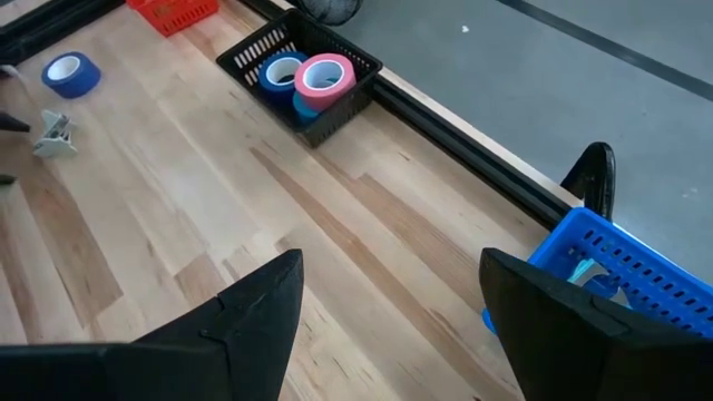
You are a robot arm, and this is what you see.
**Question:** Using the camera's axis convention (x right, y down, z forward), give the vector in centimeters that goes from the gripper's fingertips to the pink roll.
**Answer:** (-5.0, -14.9, 27.5)

